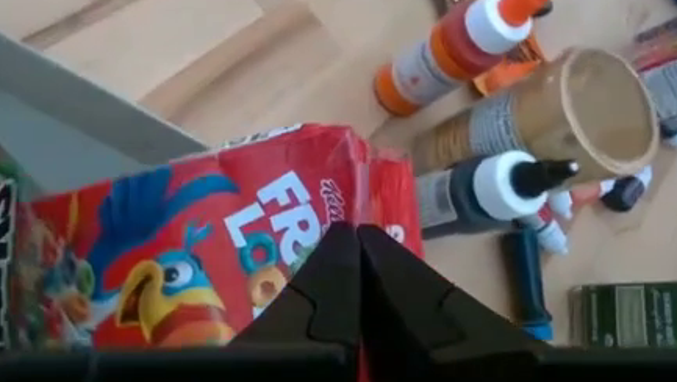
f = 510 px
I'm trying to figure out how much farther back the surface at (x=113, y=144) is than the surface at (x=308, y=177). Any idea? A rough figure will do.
101 mm
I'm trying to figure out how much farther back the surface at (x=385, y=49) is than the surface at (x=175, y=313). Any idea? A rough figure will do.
190 mm
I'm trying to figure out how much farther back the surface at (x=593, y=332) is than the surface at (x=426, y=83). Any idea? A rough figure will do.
50 mm
